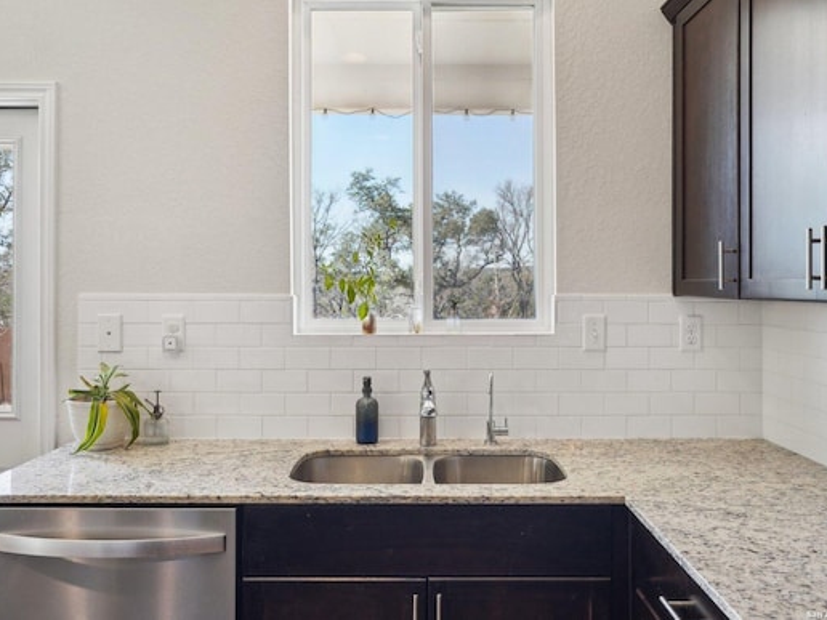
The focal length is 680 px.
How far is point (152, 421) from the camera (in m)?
2.240
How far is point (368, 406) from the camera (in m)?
2.252
